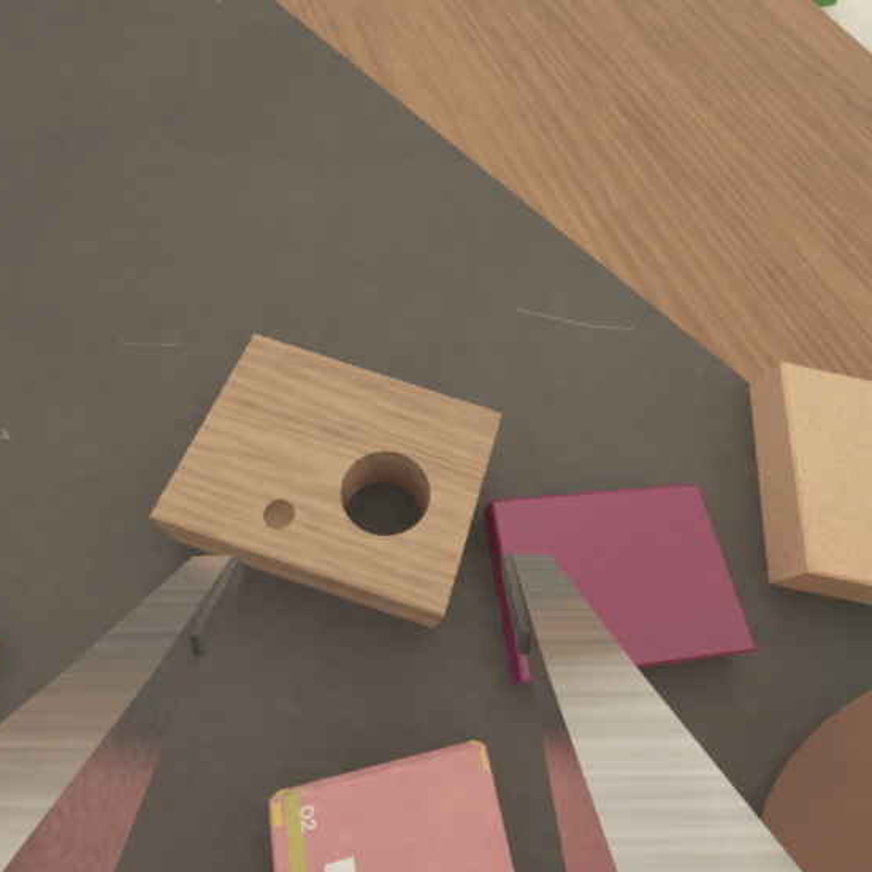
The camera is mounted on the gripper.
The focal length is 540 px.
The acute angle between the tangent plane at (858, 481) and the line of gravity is 90 deg.
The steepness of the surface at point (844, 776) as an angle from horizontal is 90 deg.
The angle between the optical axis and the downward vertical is 27 deg.
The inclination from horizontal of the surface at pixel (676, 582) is 0 deg.
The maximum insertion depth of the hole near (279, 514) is 0.4 centimeters.
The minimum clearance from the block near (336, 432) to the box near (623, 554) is 0.5 centimeters.
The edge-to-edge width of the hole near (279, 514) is 0.8 centimeters.
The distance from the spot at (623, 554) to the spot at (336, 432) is 8.7 centimeters.
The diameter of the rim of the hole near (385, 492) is 2.3 centimeters.
